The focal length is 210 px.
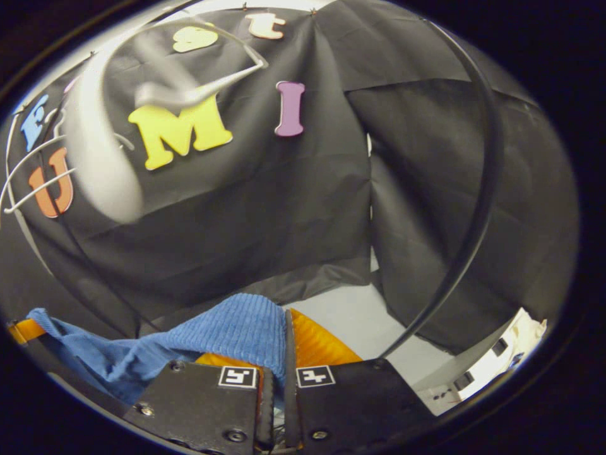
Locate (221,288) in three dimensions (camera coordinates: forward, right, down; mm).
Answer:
(1029, -454, 395)

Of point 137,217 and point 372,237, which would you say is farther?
point 372,237

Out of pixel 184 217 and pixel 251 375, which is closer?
pixel 251 375

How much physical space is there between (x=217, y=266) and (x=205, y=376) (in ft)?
3.177

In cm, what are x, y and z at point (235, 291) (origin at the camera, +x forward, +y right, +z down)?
(111.1, -40.2, 43.7)

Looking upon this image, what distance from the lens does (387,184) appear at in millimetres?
828

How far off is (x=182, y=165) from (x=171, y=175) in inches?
2.50

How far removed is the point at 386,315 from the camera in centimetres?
106.3

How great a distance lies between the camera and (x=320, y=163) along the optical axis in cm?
83.6

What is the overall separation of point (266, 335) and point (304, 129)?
32.92 inches

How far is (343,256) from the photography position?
1239mm

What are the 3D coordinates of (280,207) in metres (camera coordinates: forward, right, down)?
(0.909, -0.101, -0.103)

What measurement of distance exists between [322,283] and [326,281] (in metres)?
0.033

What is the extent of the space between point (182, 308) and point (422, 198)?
4.530ft

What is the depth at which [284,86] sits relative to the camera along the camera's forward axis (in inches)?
23.99

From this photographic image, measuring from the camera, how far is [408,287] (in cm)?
88.2

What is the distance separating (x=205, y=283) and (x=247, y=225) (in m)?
0.439

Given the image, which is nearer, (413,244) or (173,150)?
(173,150)

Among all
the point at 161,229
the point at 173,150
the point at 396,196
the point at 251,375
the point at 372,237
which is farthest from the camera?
the point at 372,237

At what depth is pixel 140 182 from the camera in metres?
0.551

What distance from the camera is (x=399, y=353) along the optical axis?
0.800 m

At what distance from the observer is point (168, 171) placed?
0.590 meters

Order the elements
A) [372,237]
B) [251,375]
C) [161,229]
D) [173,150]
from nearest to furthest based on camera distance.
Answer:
[251,375] → [173,150] → [161,229] → [372,237]
